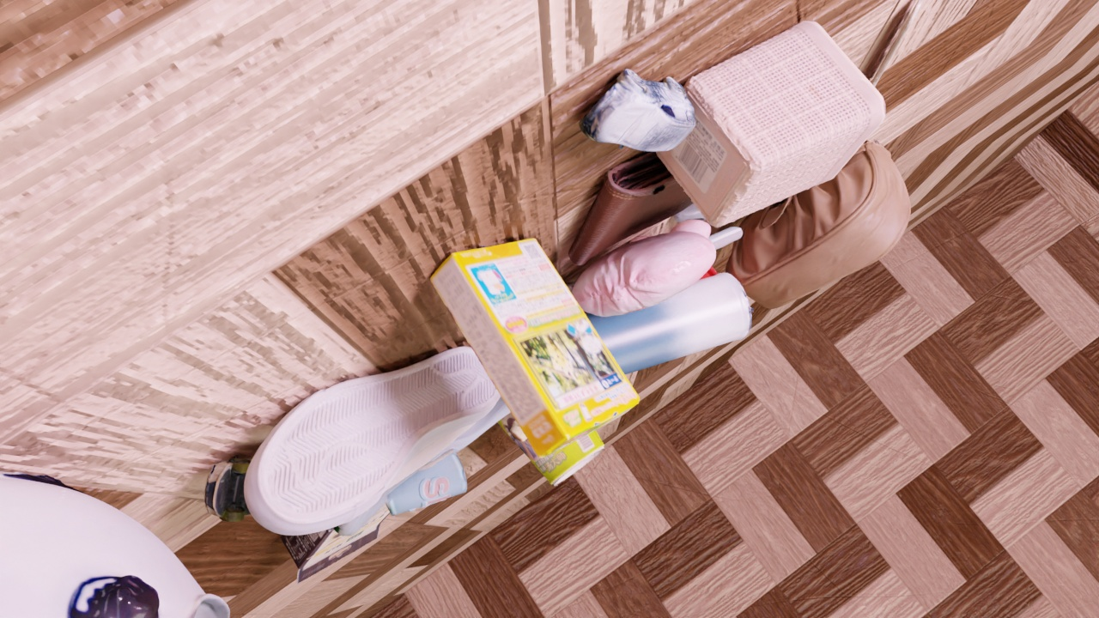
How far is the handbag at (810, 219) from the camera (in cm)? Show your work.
Endpoints: (740, 283), (904, 181)
Physical size ≈ 20.5 cm
Size in pixels = √((904 − 740)² + (283 − 181)²) = 193 px
Focal length ≈ 790 px
Distance = focal length × physical size / size in pixels = 790 × 20.5 / 193 = 83.9 cm
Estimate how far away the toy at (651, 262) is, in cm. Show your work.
Endpoints: (576, 299), (713, 245)
Physical size ≈ 12.3 cm
Size in pixels = √((713 − 576)² + (299 − 245)²) = 147 px
Distance = focal length × physical size / size in pixels = 790 × 12.3 / 147 = 66.1 cm
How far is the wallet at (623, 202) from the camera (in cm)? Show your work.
Endpoints: (568, 255), (684, 191)
Physical size ≈ 10.2 cm
Size in pixels = √((684 − 568)² + (255 − 191)²) = 132 px
Distance = focal length × physical size / size in pixels = 790 × 10.2 / 132 = 61.0 cm
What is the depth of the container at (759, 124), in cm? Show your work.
Endpoints: (670, 173), (866, 76)
Physical size ≈ 14.7 cm
Size in pixels = √((866 − 670)² + (173 − 76)²) = 219 px
Distance = focal length × physical size / size in pixels = 790 × 14.7 / 219 = 53.0 cm
